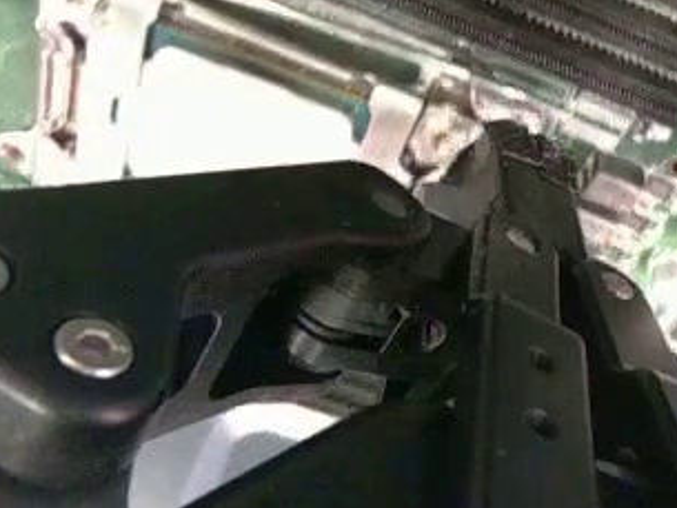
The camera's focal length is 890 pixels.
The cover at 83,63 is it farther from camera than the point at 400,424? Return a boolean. true
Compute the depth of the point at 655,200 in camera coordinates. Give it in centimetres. 16.8 centimetres
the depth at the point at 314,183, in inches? 4.3 inches
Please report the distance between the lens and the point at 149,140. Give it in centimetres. 17.9 centimetres
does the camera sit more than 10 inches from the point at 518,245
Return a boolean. false
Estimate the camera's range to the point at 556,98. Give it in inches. 6.2 inches
